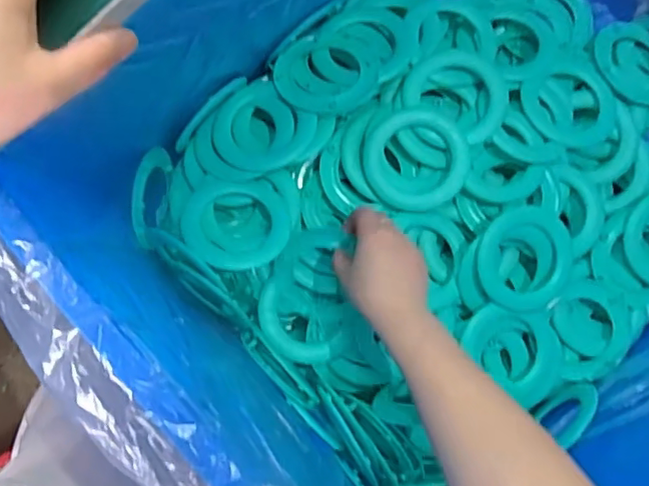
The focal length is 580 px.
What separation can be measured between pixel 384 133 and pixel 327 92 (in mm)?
74

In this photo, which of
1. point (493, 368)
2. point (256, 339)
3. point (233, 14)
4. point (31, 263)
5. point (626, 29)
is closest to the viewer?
point (31, 263)

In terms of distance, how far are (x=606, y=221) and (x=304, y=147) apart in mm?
332

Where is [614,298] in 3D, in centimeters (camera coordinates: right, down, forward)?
(30.1, 5.8, 66.8)

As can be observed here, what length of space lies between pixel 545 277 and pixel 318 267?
0.237 meters

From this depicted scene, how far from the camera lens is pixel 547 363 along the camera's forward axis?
2.119 ft

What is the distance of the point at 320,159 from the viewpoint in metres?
0.618

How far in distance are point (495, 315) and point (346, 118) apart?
0.835 feet

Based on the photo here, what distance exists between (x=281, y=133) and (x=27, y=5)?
0.378 meters

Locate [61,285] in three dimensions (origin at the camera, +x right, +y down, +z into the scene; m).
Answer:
(-0.140, 0.023, 0.294)

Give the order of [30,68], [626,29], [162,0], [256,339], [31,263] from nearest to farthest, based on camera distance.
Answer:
1. [30,68]
2. [31,263]
3. [162,0]
4. [256,339]
5. [626,29]

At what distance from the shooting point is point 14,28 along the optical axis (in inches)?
8.50

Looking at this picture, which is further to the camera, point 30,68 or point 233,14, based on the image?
point 233,14

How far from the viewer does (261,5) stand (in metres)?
0.462

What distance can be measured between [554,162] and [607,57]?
0.165 m

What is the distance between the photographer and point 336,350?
60.6cm

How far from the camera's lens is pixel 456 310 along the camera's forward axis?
64.1cm

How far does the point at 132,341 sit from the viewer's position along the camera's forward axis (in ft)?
0.999

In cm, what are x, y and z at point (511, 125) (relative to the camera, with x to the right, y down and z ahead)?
(19.3, -12.5, 64.3)

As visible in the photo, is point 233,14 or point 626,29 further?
point 626,29

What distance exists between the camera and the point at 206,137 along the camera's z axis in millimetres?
597

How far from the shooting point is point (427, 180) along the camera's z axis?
0.633 meters
